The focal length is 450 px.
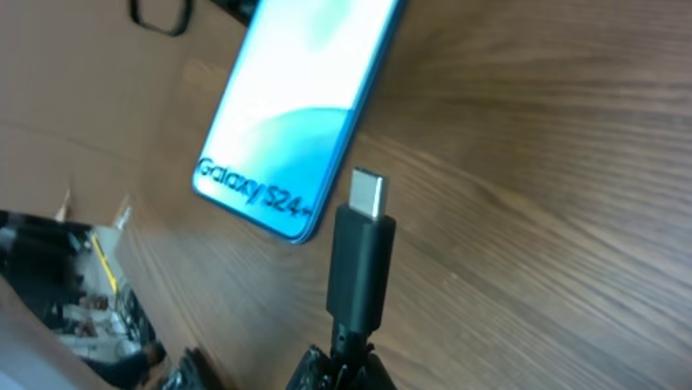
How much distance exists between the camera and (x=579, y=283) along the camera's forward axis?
0.305m

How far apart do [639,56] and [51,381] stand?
0.489 m

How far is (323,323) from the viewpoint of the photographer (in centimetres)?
46.0

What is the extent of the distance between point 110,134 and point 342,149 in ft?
2.526

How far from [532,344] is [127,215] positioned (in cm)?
79.7

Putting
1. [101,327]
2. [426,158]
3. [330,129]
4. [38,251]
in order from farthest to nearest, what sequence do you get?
[38,251] → [101,327] → [426,158] → [330,129]

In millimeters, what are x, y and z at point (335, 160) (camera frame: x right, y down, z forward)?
(-4, -13, 171)

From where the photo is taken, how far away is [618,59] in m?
0.323

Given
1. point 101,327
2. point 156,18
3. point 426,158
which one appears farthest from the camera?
point 101,327

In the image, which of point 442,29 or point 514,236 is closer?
point 514,236

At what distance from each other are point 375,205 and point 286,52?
0.138m

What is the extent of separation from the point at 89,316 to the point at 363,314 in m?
3.181

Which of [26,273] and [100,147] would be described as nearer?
[100,147]

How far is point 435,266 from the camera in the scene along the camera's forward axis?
1.268ft

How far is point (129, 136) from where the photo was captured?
0.836 metres

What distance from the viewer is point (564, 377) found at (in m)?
0.298

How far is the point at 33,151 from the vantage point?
2.419 feet

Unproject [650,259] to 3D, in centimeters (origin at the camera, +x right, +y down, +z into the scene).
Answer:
(19.7, 4.2, 28.1)

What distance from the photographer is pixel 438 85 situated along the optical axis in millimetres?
431

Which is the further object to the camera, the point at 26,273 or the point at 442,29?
the point at 26,273

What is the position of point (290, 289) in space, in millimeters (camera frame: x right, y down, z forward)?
(-63, 108, 506)

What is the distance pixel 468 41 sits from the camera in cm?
41.9

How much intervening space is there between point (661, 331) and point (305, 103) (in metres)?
0.260
